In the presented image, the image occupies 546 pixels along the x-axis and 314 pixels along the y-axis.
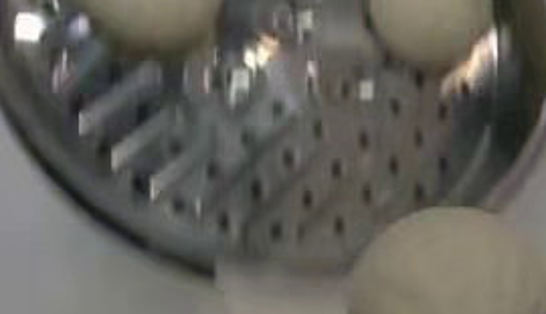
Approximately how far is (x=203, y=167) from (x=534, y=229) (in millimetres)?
332

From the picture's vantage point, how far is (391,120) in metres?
0.390

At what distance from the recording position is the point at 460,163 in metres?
0.382

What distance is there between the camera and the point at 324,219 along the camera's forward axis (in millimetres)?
368

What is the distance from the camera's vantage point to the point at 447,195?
1.229 feet

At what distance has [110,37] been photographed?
1.183 ft

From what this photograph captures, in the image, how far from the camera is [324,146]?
378 millimetres

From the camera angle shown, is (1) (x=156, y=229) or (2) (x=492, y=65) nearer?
(1) (x=156, y=229)

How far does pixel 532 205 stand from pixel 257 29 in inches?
12.44

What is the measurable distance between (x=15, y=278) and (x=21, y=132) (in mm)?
174

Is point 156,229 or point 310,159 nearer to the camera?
point 156,229

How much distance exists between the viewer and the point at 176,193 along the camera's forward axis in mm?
355

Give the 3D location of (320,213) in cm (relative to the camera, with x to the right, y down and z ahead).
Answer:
(2.7, 3.1, 36.9)

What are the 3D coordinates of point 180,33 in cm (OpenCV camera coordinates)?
(-4.3, -6.1, 35.4)

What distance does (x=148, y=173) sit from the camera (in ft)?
1.162

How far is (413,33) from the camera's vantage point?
1.219 feet

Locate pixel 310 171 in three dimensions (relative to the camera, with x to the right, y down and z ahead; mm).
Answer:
(22, 8, 374)

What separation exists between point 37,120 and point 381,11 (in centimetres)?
18.4

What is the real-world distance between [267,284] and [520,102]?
172 millimetres

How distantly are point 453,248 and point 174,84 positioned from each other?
7.64 inches
